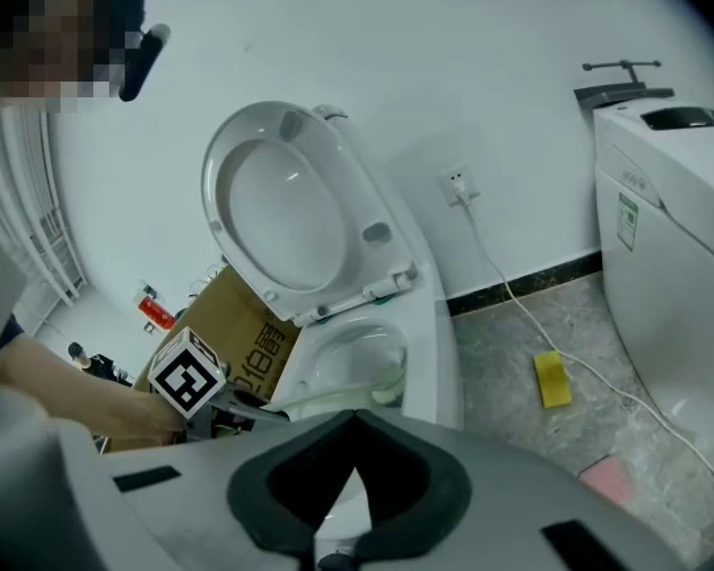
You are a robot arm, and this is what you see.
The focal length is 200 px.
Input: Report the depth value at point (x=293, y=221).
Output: 34.1 centimeters.
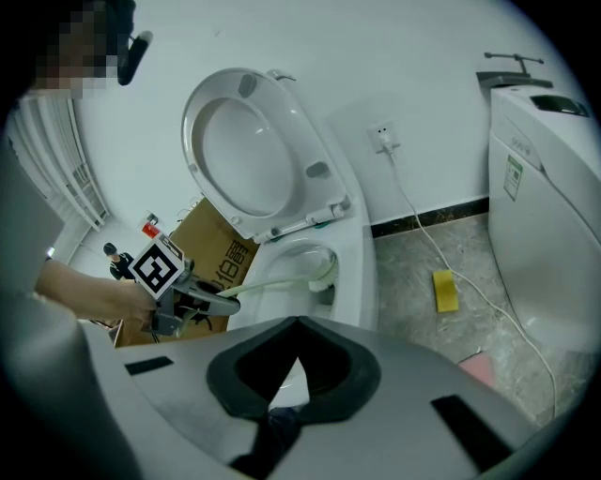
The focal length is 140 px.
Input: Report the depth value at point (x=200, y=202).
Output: 44.0 centimeters.
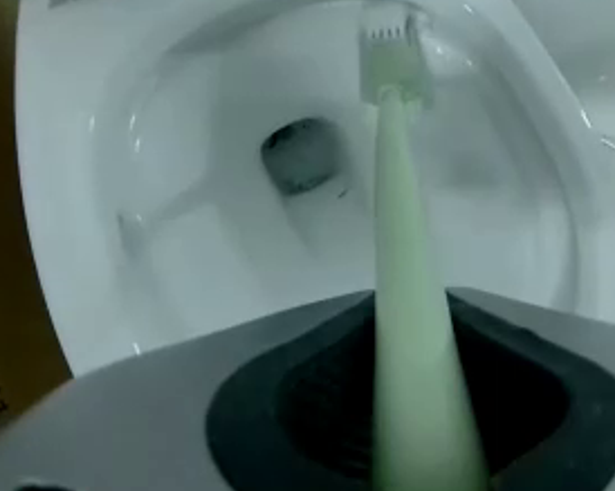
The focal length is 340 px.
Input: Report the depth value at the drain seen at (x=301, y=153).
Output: 42.7 centimeters.
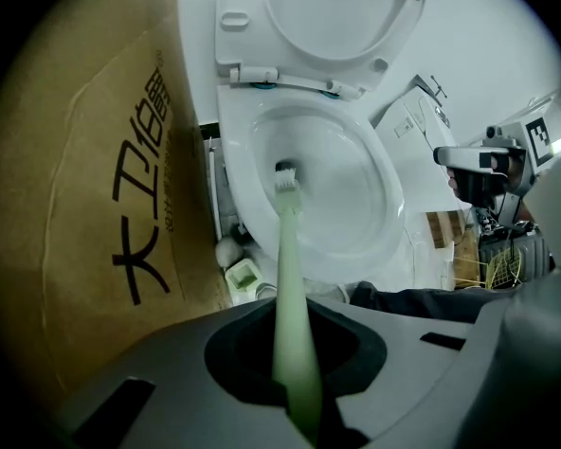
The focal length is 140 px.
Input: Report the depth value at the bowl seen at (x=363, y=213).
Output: 30.5 centimeters.
